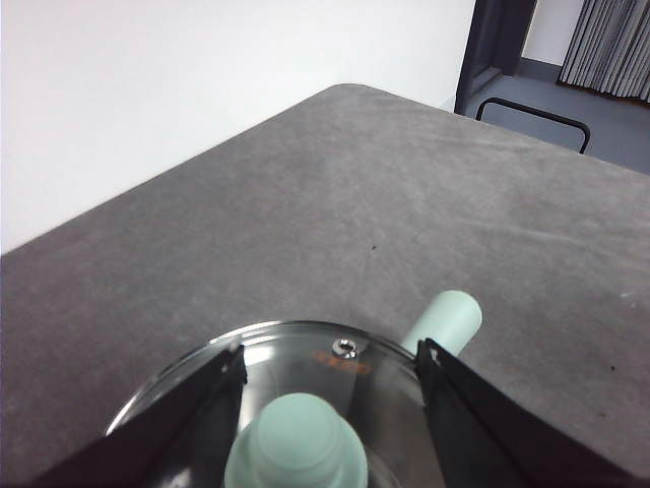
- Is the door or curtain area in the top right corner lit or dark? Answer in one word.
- Lit
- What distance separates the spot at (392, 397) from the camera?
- The depth is 22.5 cm.
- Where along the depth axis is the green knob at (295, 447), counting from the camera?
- Roughly 14.5 cm.
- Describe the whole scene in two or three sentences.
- A round, shiny lid with a pale green knob sits at the bottom of the view, with a black gripper finger on each side and a pale green handle-like piece sticking out behind it. It rests on a dark grey tabletop beside a plain white wall. In the top right corner there is a grey floor, a black curved bar and some hanging grey striped fabric.
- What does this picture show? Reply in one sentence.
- Two black gripper fingers are positioned around the pale green knob of a shiny metal lid on a dark grey table.
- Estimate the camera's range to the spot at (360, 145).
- The camera is 66.1 cm from the spot at (360, 145).
